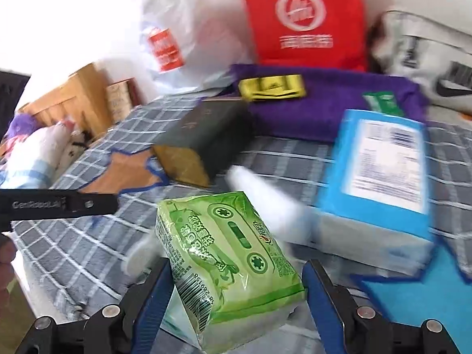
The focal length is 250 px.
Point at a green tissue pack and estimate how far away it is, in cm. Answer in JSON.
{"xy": [230, 271], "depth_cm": 9.6}
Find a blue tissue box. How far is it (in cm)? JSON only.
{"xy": [375, 183], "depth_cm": 17.0}
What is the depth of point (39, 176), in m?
0.80
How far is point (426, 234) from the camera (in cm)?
13.4
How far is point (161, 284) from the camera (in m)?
0.10
